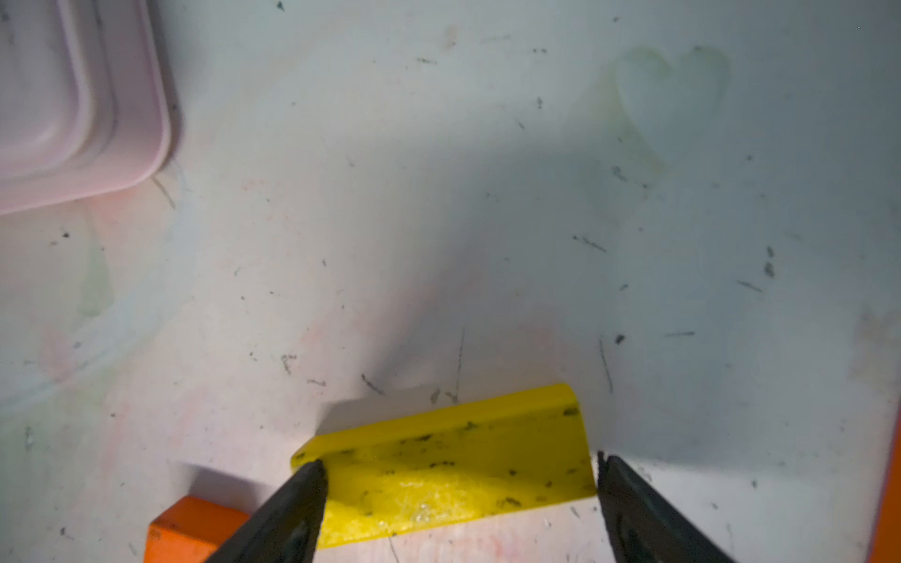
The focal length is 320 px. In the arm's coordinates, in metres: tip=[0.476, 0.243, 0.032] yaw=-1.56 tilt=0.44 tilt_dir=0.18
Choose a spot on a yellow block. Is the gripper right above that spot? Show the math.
Yellow block: pixel (453, 468)
Where the gripper would land: (456, 472)
Error right in the image: about -0.001 m
Error up in the image: about 0.003 m
Image right, in the arm's axes = (cos(yaw), sin(yaw)) = (cos(-1.56), sin(-1.56)) = (0.011, -1.000)
Image up, in the arm's axes = (-sin(yaw), cos(yaw)) = (1.000, 0.011)
Move = error right * image right + error up * image up = -0.001 * (0.011, -1.000) + 0.003 * (1.000, 0.011) = (0.003, 0.001) m
Goal = tip + move = (0.476, 0.243) + (0.003, 0.001) = (0.479, 0.244) m
Length of the move = sqrt(0.003^2 + 0.001^2) = 0.003 m
Lined up (within 0.02 m)? 0.003 < 0.02, so yes
